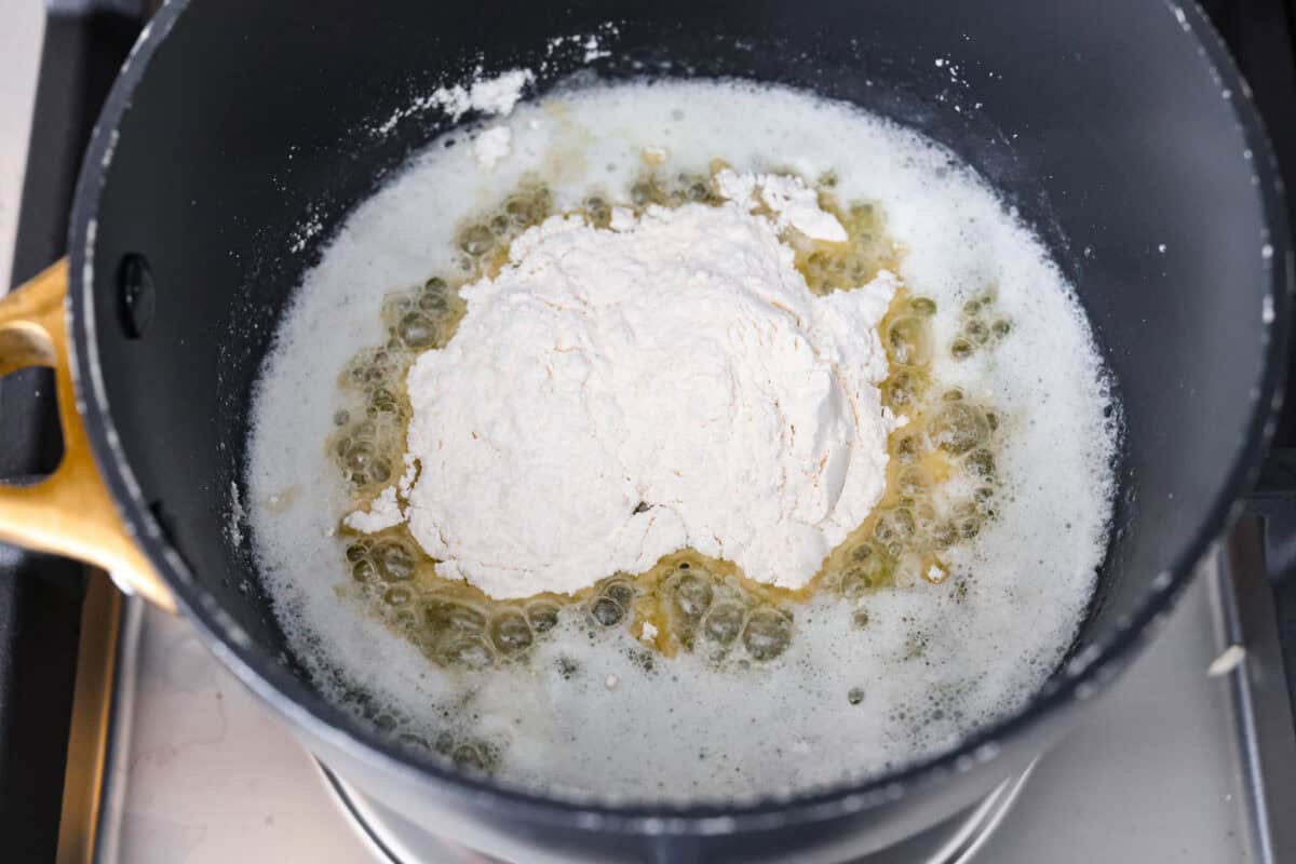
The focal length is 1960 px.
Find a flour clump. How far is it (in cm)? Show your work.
Pixel: (647, 407)
Edges: (409, 454), (883, 356)
Apparent size = √((883 − 409)² + (454 − 356)²) = 484 px
True size ≈ 10.9 cm
Depth = focal length × true size / apparent size = 1960 × 10.9 / 484 = 44.1 cm
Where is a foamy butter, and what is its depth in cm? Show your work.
Pixel: (828, 658)
Edges: (252, 450), (1107, 496)
Apparent size = √((1107 − 252)² + (496 − 450)²) = 856 px
True size ≈ 19.4 cm
Depth = focal length × true size / apparent size = 1960 × 19.4 / 856 = 44.4 cm
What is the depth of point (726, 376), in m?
0.439
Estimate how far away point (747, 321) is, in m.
0.445
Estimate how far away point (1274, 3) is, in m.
0.477
